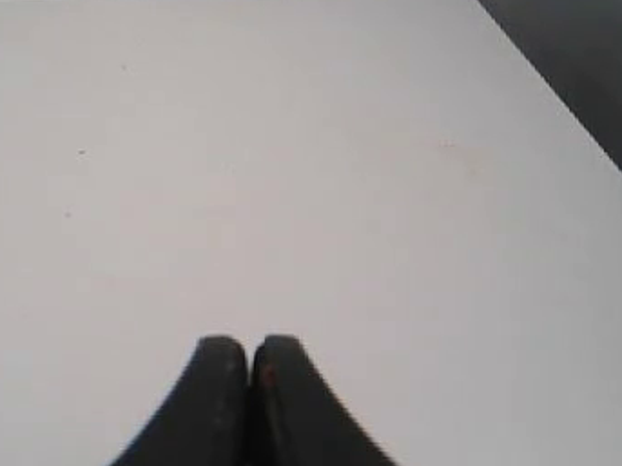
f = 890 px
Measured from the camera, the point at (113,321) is 0.381 m away.
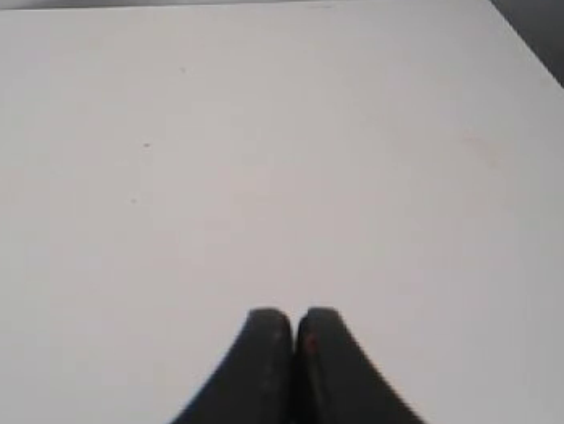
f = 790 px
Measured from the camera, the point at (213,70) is 0.608 m away.
